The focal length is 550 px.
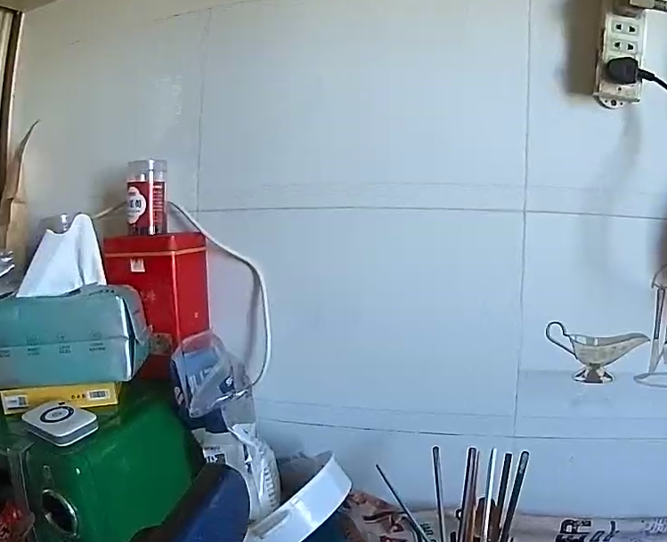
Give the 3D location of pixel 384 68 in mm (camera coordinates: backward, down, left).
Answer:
(-659, -255, -54)

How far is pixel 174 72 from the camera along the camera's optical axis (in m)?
0.748

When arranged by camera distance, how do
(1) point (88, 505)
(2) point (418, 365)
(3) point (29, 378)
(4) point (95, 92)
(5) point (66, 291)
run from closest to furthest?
(1) point (88, 505) → (3) point (29, 378) → (5) point (66, 291) → (2) point (418, 365) → (4) point (95, 92)

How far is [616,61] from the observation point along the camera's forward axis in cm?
53.7

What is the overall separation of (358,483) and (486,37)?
2.044 feet

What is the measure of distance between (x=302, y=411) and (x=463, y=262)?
0.305m

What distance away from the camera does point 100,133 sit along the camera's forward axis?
0.799 metres

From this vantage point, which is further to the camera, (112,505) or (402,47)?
(402,47)

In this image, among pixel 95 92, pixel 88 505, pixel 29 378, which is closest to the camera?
pixel 88 505

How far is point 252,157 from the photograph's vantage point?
2.378ft

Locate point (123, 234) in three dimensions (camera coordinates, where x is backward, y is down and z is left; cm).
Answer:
(-78.5, -5.8, 32.1)

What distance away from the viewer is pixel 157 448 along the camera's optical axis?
0.596m

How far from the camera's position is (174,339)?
27.13 inches

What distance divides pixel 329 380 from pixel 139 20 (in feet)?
2.031

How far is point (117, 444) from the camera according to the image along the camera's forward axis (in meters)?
0.531

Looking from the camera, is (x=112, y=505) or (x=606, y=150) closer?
(x=112, y=505)

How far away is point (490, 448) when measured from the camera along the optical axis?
2.224 feet

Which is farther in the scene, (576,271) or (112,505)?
(576,271)

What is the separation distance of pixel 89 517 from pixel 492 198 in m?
0.576

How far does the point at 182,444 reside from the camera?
25.32 inches

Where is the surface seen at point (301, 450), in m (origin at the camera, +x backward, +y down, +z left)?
(-0.758, 0.254, 0.053)

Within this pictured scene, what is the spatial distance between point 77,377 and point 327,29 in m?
0.523

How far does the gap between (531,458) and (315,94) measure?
1.833 ft
